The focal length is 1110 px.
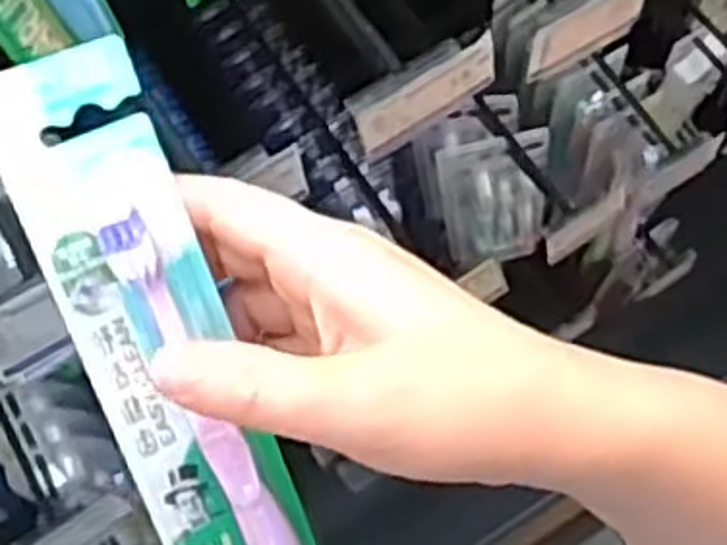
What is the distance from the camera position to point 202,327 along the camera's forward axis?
1.095ft

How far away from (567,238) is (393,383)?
1.562 feet

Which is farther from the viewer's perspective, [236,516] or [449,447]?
[236,516]

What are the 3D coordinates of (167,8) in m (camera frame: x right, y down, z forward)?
(-0.146, -0.198, 0.830)

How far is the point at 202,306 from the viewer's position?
33.3 centimetres

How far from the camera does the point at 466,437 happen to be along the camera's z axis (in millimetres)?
296

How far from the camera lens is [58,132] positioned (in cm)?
30.5

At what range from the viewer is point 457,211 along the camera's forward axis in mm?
888

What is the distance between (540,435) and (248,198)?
0.106m

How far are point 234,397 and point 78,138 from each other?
0.082 metres

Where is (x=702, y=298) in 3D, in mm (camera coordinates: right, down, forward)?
(457, 35, 1467)

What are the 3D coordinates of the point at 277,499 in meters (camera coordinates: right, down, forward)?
(-0.025, 0.068, 0.348)

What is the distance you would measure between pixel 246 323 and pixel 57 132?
8.8 cm

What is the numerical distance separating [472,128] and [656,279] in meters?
0.355

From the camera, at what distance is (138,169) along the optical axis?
0.313 m

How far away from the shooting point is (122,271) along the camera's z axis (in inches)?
12.19

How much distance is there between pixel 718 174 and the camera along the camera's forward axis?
1.345 metres

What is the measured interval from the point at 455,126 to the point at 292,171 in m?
0.398

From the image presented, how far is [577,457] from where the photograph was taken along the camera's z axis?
0.305m
